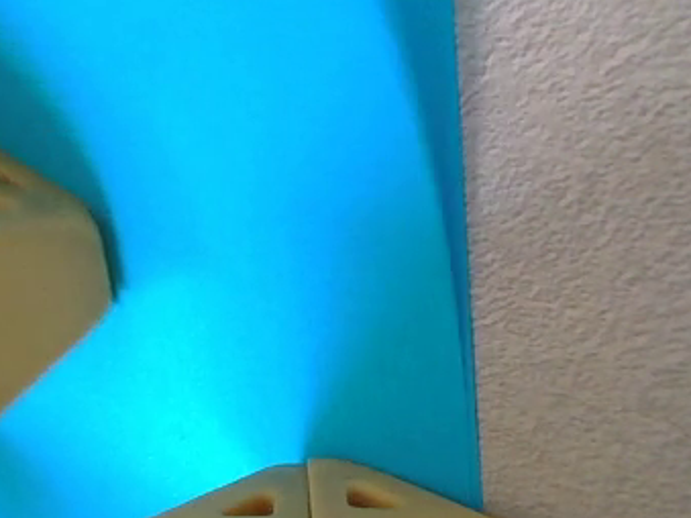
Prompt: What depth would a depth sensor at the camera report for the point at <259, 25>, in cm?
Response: 7.3

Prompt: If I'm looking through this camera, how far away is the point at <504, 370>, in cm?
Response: 7.2

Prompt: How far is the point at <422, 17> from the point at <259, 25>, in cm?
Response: 1.7

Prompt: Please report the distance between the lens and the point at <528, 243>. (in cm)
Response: 6.6

